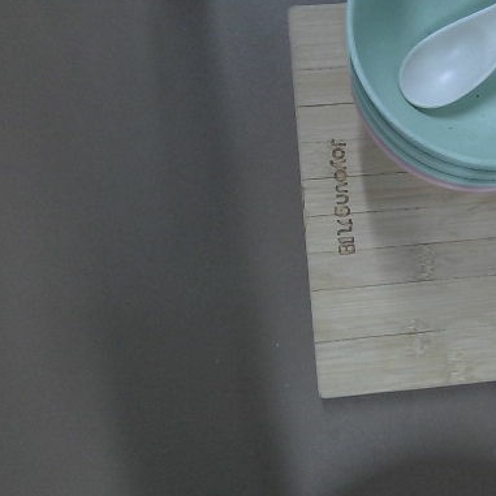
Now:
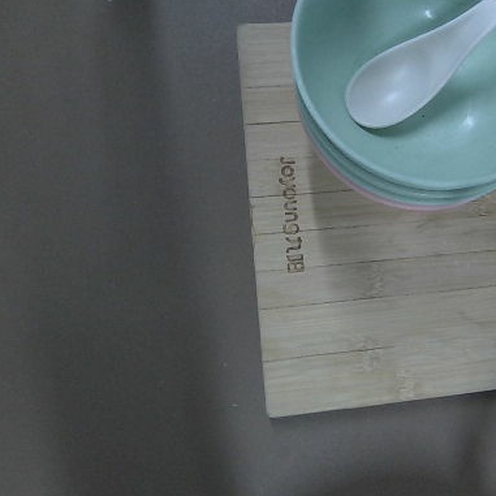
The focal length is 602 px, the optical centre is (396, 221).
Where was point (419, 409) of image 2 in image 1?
[470, 393]
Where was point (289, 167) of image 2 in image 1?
[340, 149]
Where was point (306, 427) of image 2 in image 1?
[357, 409]
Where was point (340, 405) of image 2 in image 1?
[391, 387]
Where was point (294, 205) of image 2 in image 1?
[346, 187]
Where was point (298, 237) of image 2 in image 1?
[349, 219]
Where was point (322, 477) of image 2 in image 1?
[372, 458]
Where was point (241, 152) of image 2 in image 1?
[292, 135]
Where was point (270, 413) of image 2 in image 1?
[322, 393]
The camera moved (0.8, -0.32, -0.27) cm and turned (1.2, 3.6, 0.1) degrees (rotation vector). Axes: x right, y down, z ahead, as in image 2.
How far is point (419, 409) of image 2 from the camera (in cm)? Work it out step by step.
Match in image 1: (470, 393)
Lens distortion: small
Corrected for the turn = (470, 393) rotated by (-1.2, -3.6, -0.1) degrees = (432, 406)
Parallax in x = 432 - 419 = 13 px
Pixels from centre = 432 - 396 = 36 px
Depth = (focal length · move right - pixels from centre · move ahead) / parallax = (602 · 0.8 - 36 · (-0.27)) / 13 = (481.6 - (-9.72)) / 13 = 491.32 / 13 = 37.8 cm
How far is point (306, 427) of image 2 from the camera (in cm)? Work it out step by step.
Match in image 1: (357, 409)
Lens distortion: small
Corrected for the turn = (357, 409) rotated by (-1.2, -3.6, -0.1) degrees = (319, 424)
Parallax in x = 319 - 306 = 13 px
Pixels from centre = 319 - 396 = -77 px
Depth = (focal length · move right - pixels from centre · move ahead) / parallax = (602 · 0.8 - (-77) · (-0.27)) / 13 = (481.6 - 20.79) / 13 = 460.81 / 13 = 35.4 cm
